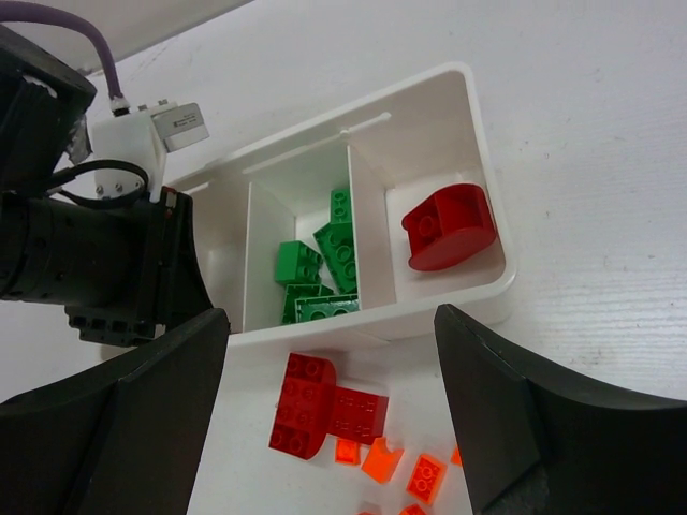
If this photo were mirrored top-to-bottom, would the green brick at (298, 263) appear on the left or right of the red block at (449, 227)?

left

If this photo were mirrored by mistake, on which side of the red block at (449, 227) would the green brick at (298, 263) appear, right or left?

right

